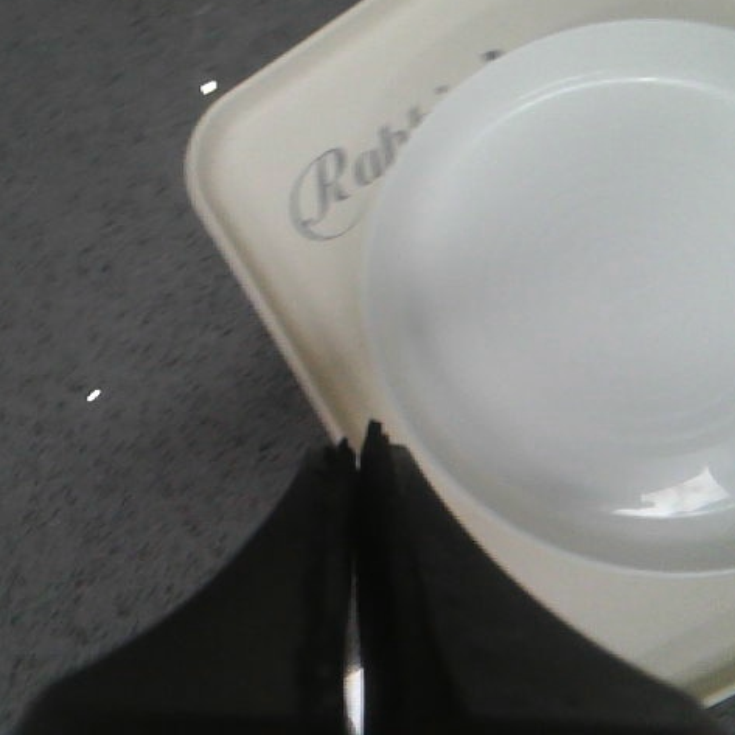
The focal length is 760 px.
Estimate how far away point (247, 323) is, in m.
0.30
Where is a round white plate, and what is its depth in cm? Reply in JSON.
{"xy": [611, 303], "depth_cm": 26.7}
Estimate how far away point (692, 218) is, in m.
0.27
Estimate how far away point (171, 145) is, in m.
0.32
